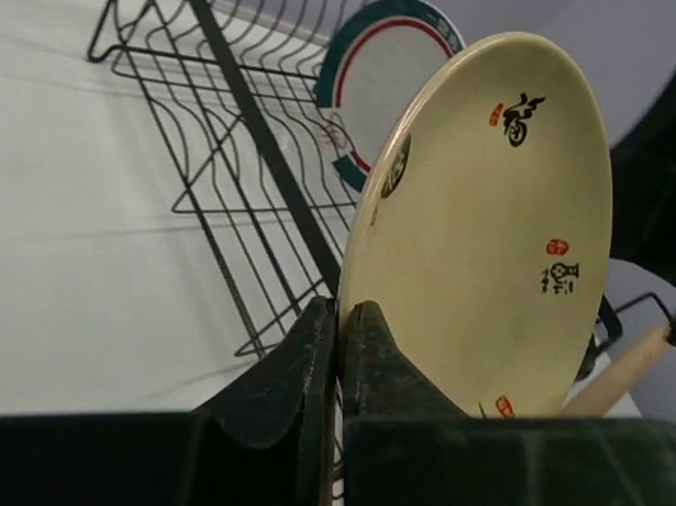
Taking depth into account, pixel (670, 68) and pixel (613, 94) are 87 millimetres apart.
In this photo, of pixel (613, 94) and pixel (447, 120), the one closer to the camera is pixel (447, 120).
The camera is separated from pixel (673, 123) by 254 millimetres.
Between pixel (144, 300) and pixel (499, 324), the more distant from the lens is pixel (144, 300).
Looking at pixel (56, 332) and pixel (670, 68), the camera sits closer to pixel (56, 332).
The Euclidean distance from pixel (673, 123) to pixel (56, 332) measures 352 millimetres.
